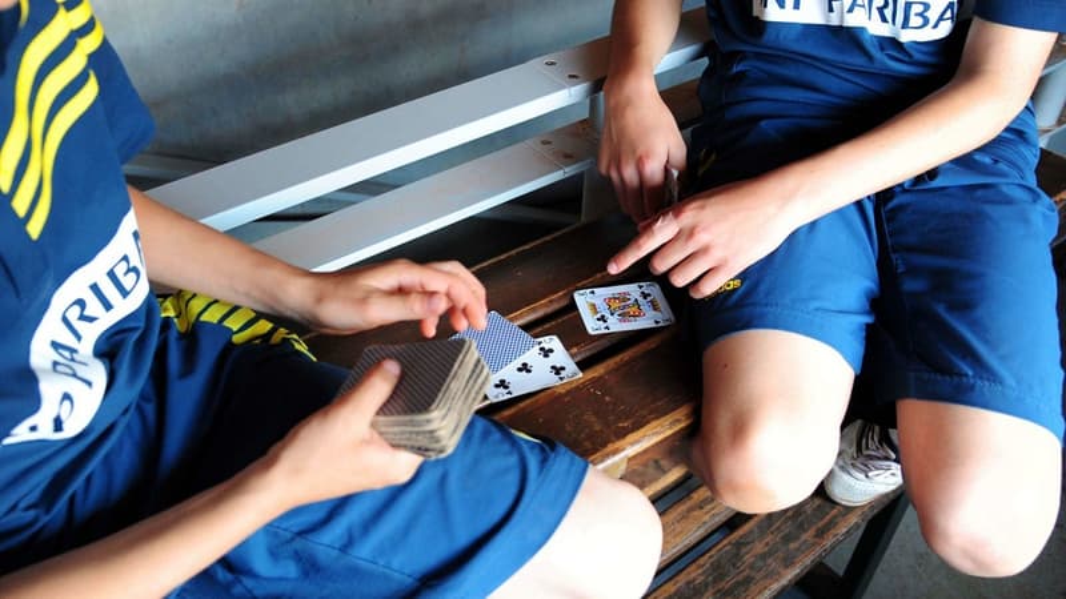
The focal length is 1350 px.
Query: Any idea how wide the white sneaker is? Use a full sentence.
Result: A gripper closing on the white sneaker needs an opening of about 0.3 feet.
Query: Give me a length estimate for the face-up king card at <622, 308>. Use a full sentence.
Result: The estimated length of the face-up king card at <622, 308> is 0.3 feet.
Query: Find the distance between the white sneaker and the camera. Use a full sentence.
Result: In camera coordinates, the white sneaker has a depth of 4.2 feet.
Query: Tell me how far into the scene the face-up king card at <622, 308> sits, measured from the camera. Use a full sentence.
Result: Relative to the camera, the face-up king card at <622, 308> sits at a depth of 4.2 feet.
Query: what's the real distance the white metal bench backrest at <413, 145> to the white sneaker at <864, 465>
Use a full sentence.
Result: Between the white metal bench backrest at <413, 145> and the white sneaker at <864, 465>, the distance is 1.7 feet.
